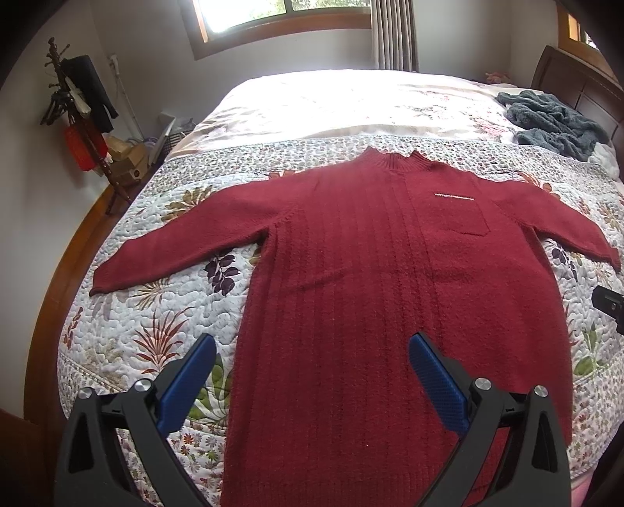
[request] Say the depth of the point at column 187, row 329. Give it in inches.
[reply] about 11.0 in
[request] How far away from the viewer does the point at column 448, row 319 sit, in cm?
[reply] about 24.4 cm
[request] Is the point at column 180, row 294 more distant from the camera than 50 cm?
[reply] no
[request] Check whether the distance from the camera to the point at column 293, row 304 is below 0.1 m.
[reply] no
